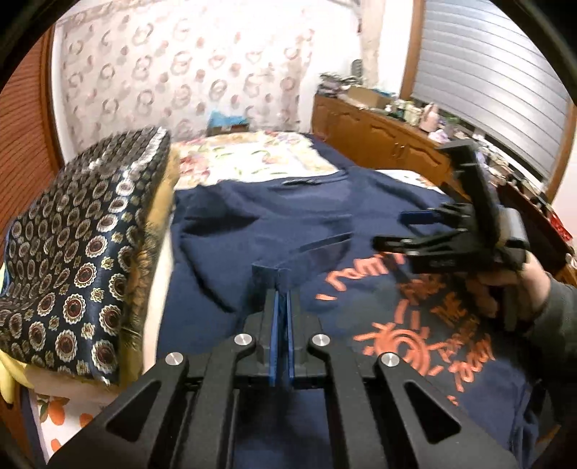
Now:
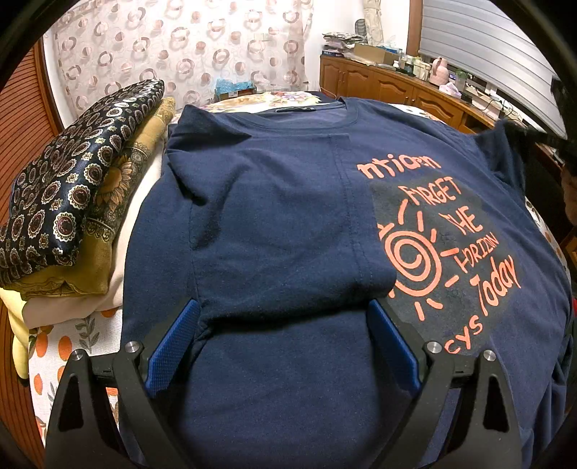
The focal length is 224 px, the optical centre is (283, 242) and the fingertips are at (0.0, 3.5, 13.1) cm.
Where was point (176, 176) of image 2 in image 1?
[195, 271]
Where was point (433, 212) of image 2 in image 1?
[426, 310]
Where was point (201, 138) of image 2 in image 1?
[214, 221]
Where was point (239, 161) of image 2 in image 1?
[251, 250]
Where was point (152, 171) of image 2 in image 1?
[165, 256]
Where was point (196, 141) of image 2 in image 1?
[209, 224]
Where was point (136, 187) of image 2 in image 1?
[152, 279]
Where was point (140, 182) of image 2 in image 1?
[155, 271]
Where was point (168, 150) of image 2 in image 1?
[182, 234]
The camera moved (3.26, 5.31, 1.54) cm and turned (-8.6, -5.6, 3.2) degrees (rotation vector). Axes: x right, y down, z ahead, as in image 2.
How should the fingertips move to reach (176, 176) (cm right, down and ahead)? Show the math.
Same point in image 1: (195, 271)
Lens distortion: too large to triangulate
Depth by eye ≈ 16.5 cm
Right of the camera ≈ -8.8 cm
Down from the camera ≈ -5.5 cm
From the fingertips = (right, down, depth) - fingertips = (-8.8, -5.5, 16.5) - (0.0, 3.5, 13.1) = (-8.8, -9.0, 3.4) cm
Between the fingers? no
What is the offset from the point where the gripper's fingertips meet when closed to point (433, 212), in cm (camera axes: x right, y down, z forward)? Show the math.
Same point in image 1: (426, 310)
Lens distortion: too large to triangulate
Depth by eye ≈ 15.0 cm
Right of the camera ≈ 12.2 cm
Down from the camera ≈ -2.5 cm
From the fingertips = (right, down, depth) - fingertips = (12.2, -2.5, 15.0) - (0.0, 3.5, 13.1) = (12.2, -6.0, 1.9) cm
Between the fingers? no
